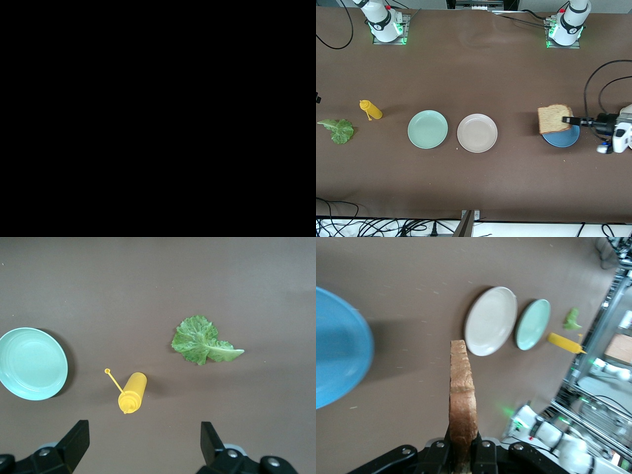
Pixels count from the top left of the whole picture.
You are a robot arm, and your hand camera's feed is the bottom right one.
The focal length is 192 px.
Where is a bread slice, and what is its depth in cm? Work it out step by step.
Pixel: (463, 402)
Opposite edges: (448, 407), (476, 407)
Apparent size = 476 - 448 = 28 px
Physical size ≈ 1.7 cm
Depth = focal length · physical size / apparent size = 192 · 1.7 / 28 = 11.7 cm
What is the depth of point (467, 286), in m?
0.44
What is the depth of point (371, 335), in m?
0.34
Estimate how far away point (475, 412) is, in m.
0.12
